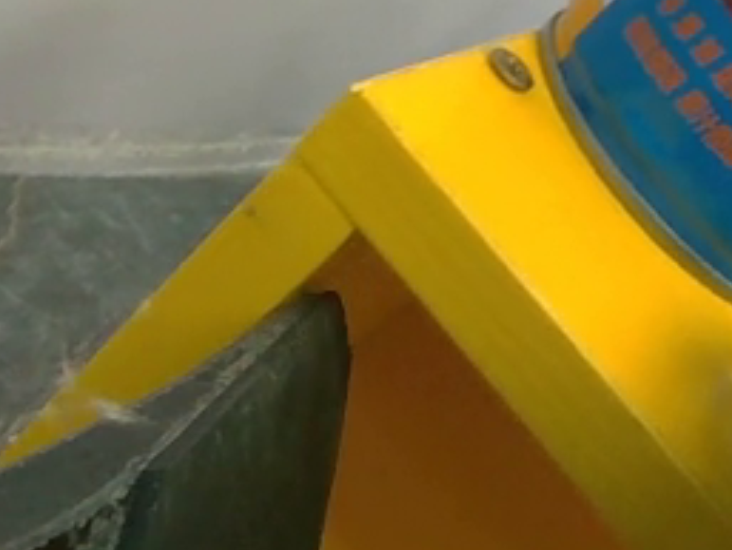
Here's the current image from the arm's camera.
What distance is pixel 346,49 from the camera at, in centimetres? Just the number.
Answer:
67.2
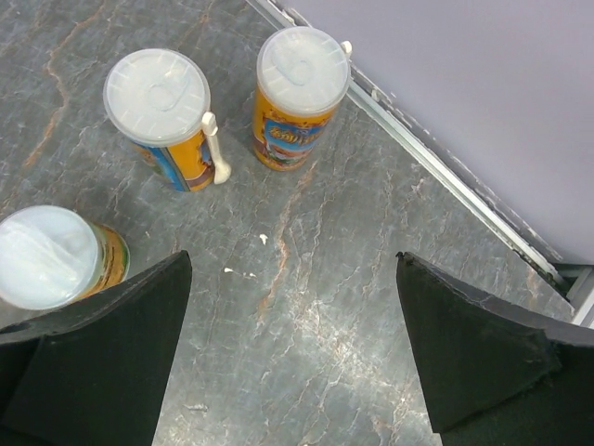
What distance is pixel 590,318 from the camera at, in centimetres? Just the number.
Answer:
40.5
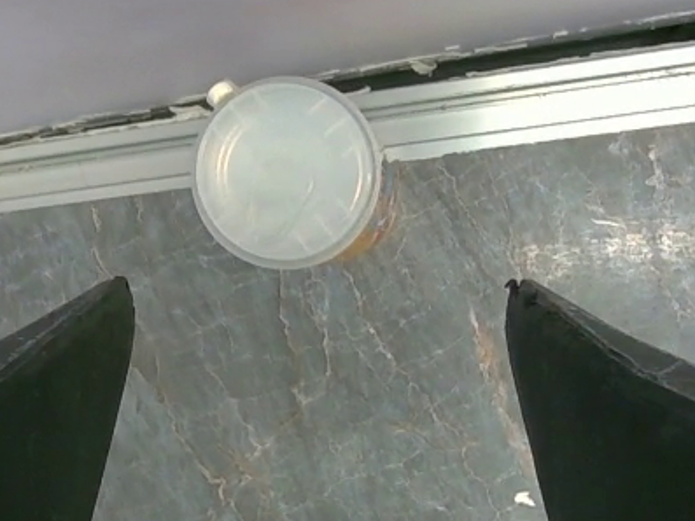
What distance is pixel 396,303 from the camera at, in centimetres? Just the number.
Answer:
36.9
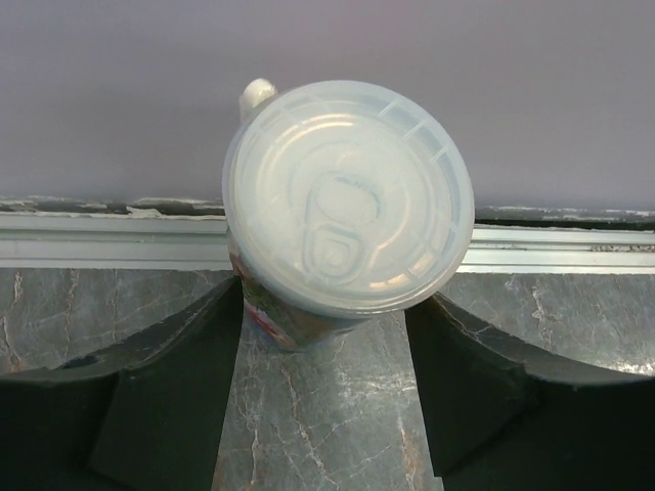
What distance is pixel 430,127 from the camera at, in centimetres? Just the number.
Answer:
10.1
